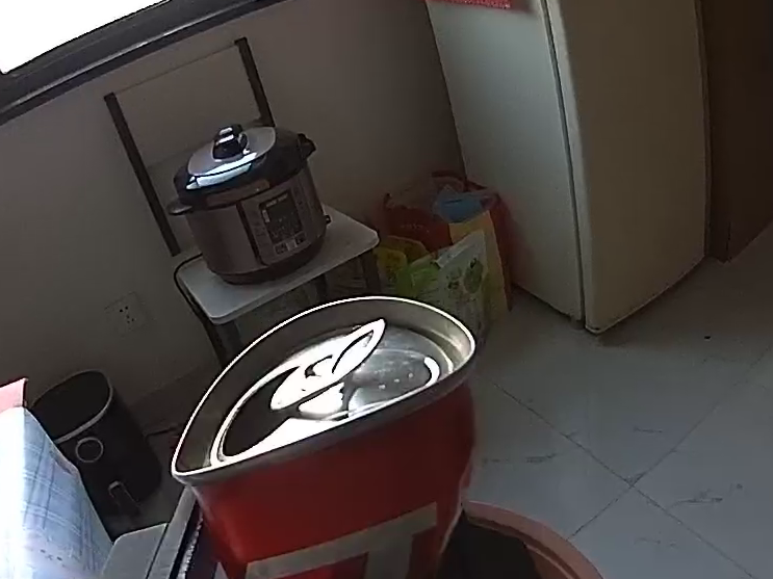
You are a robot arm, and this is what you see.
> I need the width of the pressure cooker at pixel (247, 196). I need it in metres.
Something like 0.285 m.
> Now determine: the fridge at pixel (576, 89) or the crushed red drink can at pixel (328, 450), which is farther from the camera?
The fridge, I'd say.
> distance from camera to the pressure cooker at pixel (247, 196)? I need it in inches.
Somewhere near 46.5 in.
